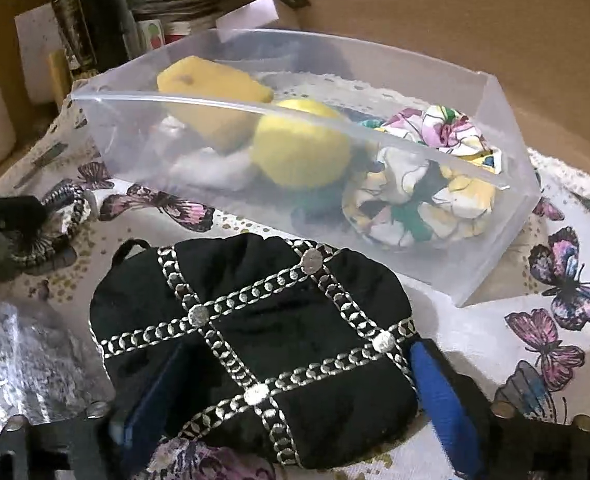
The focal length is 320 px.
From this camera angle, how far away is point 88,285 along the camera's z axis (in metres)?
0.145

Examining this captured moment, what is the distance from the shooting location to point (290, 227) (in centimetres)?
17.0

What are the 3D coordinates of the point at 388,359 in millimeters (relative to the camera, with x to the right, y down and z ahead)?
(34, 42, 106)

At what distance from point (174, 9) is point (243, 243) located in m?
0.295

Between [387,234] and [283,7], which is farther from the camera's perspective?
[283,7]

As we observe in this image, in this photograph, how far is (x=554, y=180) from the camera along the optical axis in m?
0.215

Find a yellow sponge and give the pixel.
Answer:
[209, 90]

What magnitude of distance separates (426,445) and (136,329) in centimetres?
12.2

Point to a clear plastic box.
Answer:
[489, 230]

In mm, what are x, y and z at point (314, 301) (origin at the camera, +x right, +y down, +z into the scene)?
(8, 23, 120)

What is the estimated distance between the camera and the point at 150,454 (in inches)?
2.63

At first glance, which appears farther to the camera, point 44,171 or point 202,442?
point 44,171

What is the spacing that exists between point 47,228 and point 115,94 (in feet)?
0.346

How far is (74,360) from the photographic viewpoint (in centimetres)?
10.1

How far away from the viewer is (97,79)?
170mm

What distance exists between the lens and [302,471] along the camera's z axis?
0.304ft

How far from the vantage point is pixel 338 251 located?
0.438 feet

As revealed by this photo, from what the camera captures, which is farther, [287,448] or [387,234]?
[387,234]

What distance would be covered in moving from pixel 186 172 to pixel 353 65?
0.168 m

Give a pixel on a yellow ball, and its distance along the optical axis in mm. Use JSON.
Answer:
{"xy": [302, 147], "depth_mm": 127}
